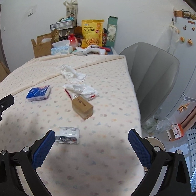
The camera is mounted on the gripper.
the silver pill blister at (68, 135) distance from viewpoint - 6.2 inches.
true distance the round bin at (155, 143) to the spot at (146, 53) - 25.3 inches.
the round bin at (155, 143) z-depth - 20.0 inches.
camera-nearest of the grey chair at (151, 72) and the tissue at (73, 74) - The tissue.
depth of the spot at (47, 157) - 5.2 inches.
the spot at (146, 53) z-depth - 21.7 inches.
